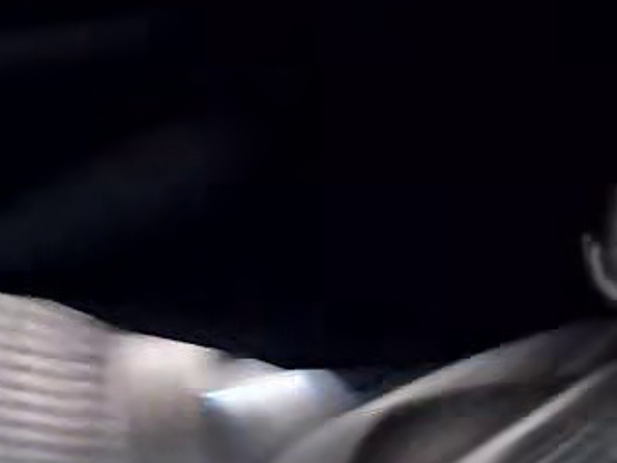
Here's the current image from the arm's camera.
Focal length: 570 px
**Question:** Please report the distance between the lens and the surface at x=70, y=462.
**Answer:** 0.079 metres

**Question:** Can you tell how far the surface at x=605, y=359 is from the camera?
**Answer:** 0.080 metres

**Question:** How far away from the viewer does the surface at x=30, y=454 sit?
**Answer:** 0.077 metres

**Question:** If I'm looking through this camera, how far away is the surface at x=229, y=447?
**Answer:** 0.084 metres

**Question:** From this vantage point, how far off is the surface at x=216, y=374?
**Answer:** 0.091 metres

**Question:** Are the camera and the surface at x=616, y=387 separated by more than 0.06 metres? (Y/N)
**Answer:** Y

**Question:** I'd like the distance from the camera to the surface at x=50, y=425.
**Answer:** 0.080 metres

